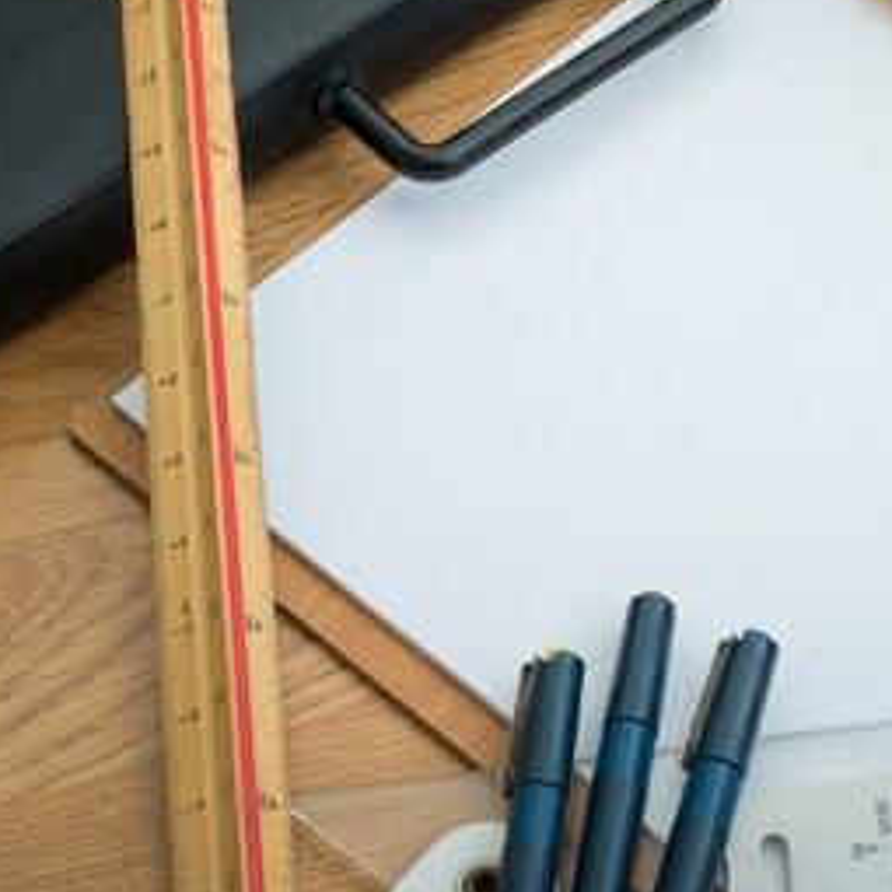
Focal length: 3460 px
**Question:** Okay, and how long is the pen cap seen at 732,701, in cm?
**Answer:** 3.3 cm or so.

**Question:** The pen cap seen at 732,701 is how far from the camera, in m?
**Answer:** Estimated at 0.762 m.

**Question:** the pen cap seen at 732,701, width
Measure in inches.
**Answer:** About 0.5 in.

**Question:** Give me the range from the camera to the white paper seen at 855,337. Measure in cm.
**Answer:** The white paper seen at 855,337 sits about 84.1 cm away.

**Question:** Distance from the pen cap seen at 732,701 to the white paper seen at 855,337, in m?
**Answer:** Roughly 0.114 m in a straight line.

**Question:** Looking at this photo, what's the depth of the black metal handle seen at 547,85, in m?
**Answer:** Somewhere near 0.858 m.

